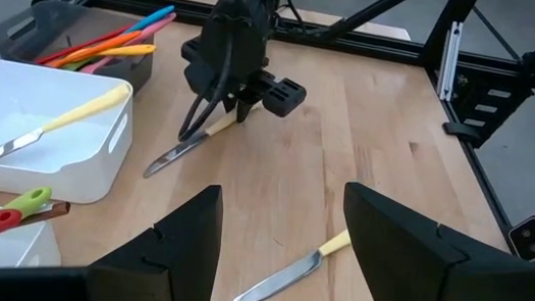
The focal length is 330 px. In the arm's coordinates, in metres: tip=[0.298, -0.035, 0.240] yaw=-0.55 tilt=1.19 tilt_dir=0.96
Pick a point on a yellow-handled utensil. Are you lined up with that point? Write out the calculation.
Yellow-handled utensil: at (99, 104)
Spot straight below the gripper: below the image
Error right in the image ≈ -0.164 m
Error up in the image ≈ 0.242 m
Image right, in the arm's axes = (cos(yaw), sin(yaw)) = (cos(-0.55), sin(-0.55)) = (0.853, -0.523)
Image up, in the arm's axes = (-sin(yaw), cos(yaw)) = (0.523, 0.853)
Move = error right · image right + error up · image up = -0.164 · (0.853, -0.523) + 0.242 · (0.523, 0.853) = (-0.013, 0.292) m
Target = tip + move = (0.298, -0.035) + (-0.013, 0.292) = (0.285, 0.257) m
Distance to move = √((-0.013)² + 0.292²) = 0.292 m
Lined up (within 0.02 m)? 0.292 ≥ 0.02, so no
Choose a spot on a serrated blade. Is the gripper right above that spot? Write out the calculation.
Serrated blade: at (307, 264)
Spot straight below the gripper: below the image
Error right in the image ≈ 0.086 m
Error up in the image ≈ 0.099 m
Image right, in the arm's axes = (cos(yaw), sin(yaw)) = (cos(-0.55), sin(-0.55)) = (0.853, -0.523)
Image up, in the arm's axes = (-sin(yaw), cos(yaw)) = (0.523, 0.853)
Move = error right · image right + error up · image up = 0.086 · (0.853, -0.523) + 0.099 · (0.523, 0.853) = (0.125, 0.039) m
Target = tip + move = (0.298, -0.035) + (0.125, 0.039) = (0.423, 0.004) m
Distance to move = √(0.125² + 0.039²) = 0.131 m
Lined up (within 0.02 m)? 0.131 ≥ 0.02, so no
